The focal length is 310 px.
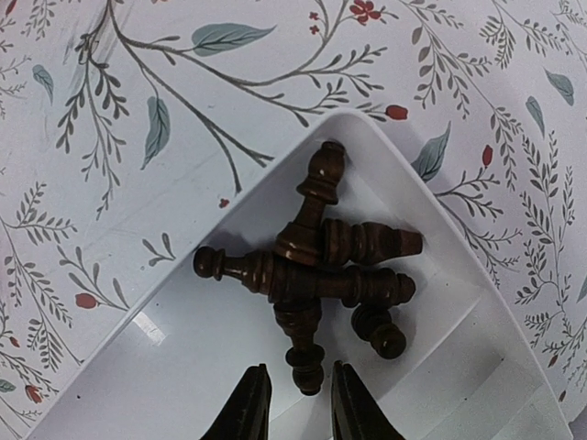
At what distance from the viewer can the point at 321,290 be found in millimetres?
106

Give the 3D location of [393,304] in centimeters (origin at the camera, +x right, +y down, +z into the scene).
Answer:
(3.7, 3.2, 11.0)

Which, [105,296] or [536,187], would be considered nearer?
[105,296]

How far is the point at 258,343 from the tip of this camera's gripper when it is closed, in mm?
29

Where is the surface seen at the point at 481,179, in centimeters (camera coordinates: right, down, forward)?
(8.6, -1.8, 12.5)

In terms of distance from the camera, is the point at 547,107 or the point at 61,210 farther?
the point at 547,107

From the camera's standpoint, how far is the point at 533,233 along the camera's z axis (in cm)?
13.3

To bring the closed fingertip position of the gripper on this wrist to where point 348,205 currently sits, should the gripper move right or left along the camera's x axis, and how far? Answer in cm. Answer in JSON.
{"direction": "right", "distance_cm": 1.9}

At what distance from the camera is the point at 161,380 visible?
0.378 feet

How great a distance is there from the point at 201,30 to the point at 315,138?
0.064 m

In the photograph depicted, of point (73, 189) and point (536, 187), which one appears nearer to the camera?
point (73, 189)

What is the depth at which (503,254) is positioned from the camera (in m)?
0.131

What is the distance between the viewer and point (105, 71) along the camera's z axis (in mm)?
101

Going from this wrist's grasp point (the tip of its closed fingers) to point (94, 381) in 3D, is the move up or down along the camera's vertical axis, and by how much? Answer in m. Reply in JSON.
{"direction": "down", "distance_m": 0.025}

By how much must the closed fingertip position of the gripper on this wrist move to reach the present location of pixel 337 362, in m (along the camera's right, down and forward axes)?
(0.014, -0.001, 0.009)

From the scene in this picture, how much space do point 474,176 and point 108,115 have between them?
157 mm

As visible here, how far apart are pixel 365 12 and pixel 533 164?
4.45 inches

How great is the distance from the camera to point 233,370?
0.387ft

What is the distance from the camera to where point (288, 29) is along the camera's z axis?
0.109 metres

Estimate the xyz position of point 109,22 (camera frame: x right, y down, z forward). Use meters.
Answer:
(-0.079, -0.083, 0.099)

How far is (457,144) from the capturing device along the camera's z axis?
0.400ft

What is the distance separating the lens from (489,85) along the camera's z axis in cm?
12.2

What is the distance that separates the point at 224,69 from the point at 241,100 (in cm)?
1.5

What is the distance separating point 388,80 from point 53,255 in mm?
159

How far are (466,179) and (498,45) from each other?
7.8 centimetres
